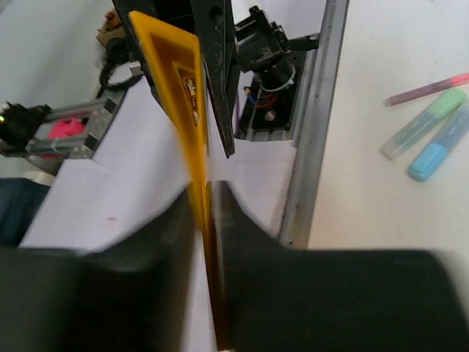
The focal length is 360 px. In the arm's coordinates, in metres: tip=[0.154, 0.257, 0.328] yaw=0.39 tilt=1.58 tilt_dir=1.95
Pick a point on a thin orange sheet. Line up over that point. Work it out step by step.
Thin orange sheet: at (174, 78)
Where the gripper would land: (360, 334)
Error right in the image ≈ 0.018 m (measured parallel to the ground, though from here the point appears left of the landing spot)
Error up in the image ≈ 0.002 m
Image right, in the arm's axes = (cos(yaw), sin(yaw)) = (cos(0.39), sin(0.39)) = (0.925, 0.380)
Image up, in the arm's axes = (-sin(yaw), cos(yaw)) = (-0.380, 0.925)
Move = error right × image right + error up × image up = 0.018 × (0.925, 0.380) + 0.002 × (-0.380, 0.925) = (0.016, 0.009) m
Target = tip + move = (0.154, 0.257) + (0.016, 0.009) = (0.170, 0.266) m
Distance to move = √(0.016² + 0.009²) = 0.018 m
Lined up to begin with (within 0.02 m)? 0.018 < 0.02, so yes
